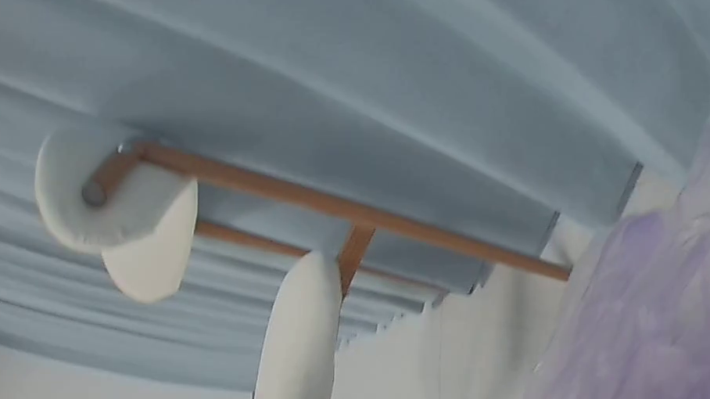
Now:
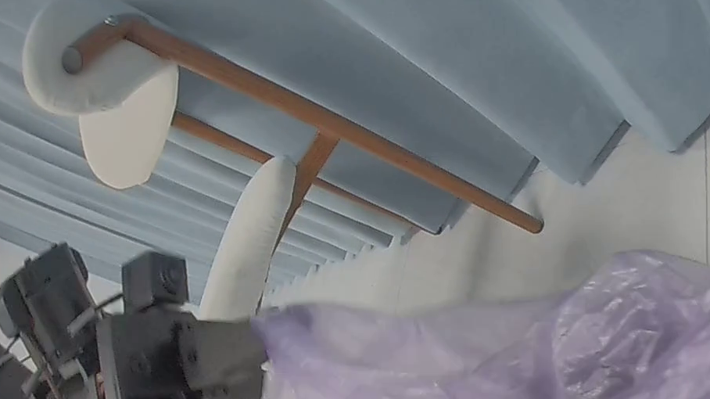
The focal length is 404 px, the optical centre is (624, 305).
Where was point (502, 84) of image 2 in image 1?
[522, 151]
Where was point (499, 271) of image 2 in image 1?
[538, 321]
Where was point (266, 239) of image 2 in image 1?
[325, 343]
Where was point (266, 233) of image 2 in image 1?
[323, 336]
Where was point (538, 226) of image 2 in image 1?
[567, 272]
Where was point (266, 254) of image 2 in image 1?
[328, 361]
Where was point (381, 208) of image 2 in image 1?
[411, 279]
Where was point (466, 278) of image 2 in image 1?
[506, 334]
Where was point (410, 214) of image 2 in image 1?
[440, 281]
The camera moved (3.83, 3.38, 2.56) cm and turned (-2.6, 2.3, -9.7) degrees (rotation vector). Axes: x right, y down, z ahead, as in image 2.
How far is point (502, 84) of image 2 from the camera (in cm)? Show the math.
Match in image 1: (522, 151)
Lens distortion: too large to triangulate
Depth by eye ≈ 45.5 cm
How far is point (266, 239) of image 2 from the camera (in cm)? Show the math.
Match in image 1: (325, 343)
Lens distortion: too large to triangulate
Depth by eye ≈ 34.5 cm
